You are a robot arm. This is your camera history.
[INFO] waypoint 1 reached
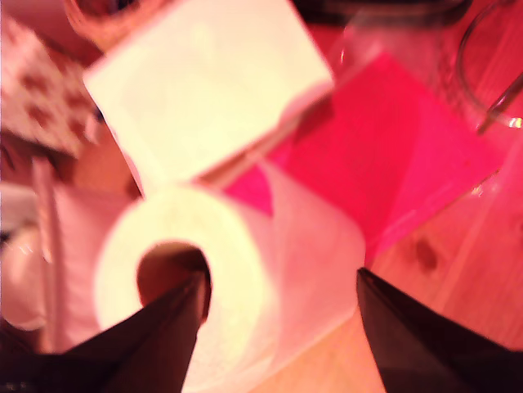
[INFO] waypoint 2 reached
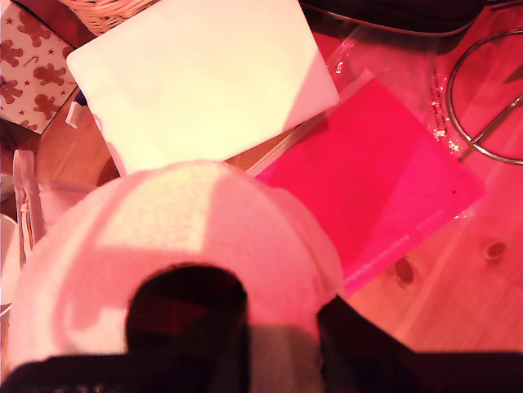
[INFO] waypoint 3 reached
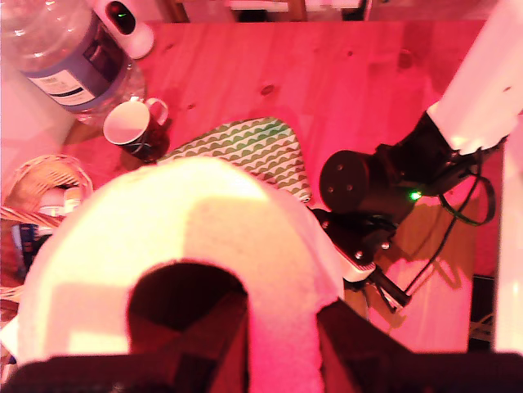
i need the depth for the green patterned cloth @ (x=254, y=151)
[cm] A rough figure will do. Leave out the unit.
58

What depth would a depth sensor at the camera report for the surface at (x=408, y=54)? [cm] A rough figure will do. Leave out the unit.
61

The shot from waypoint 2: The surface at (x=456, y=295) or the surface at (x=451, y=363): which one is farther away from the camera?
surface at (x=456, y=295)

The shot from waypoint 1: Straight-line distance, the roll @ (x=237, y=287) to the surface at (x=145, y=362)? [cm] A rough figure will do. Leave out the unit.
8

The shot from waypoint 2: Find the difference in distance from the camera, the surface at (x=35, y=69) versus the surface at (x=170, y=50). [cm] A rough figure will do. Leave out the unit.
6

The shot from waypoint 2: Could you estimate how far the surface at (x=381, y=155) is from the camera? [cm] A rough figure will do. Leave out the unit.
37

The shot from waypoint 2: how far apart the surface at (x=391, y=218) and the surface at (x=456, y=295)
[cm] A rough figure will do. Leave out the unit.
9

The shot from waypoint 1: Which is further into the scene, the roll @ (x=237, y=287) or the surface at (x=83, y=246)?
surface at (x=83, y=246)

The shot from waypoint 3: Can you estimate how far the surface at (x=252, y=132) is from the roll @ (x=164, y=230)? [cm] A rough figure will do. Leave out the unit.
49

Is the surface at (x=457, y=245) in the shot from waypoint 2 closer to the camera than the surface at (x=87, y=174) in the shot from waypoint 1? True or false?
true

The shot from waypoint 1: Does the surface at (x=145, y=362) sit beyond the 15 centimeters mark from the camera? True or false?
false

